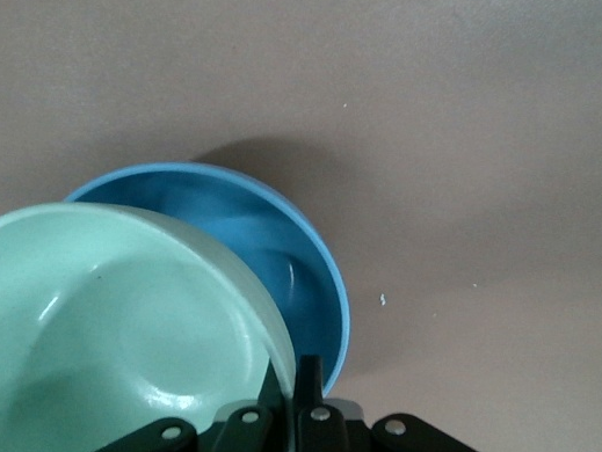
Q: Of the spot at (492, 336) and the spot at (191, 30), is the latter farther from the camera? Return a boolean.
A: False
Q: Range to the blue bowl at (288, 255), in cm?
A: 21.9 cm
Q: How far is the blue bowl at (288, 255) located from the spot at (191, 30), in cm?
A: 11.4 cm
